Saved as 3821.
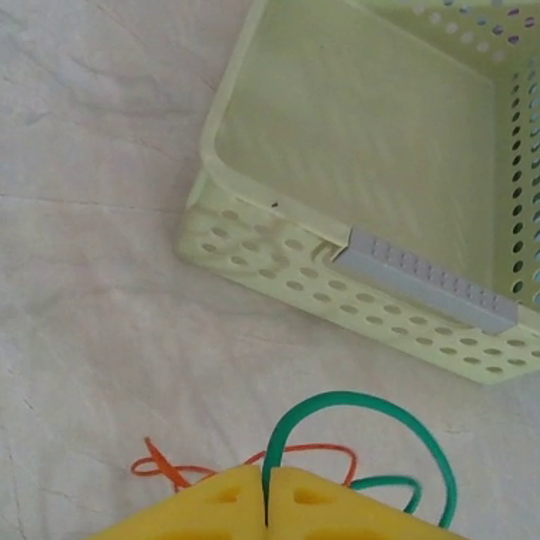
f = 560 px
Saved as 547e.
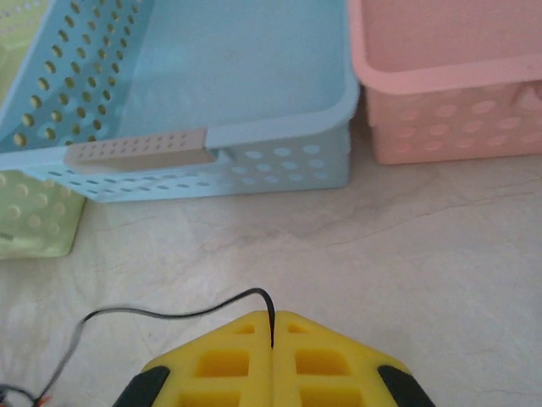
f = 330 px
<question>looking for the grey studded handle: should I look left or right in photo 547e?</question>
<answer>left</answer>
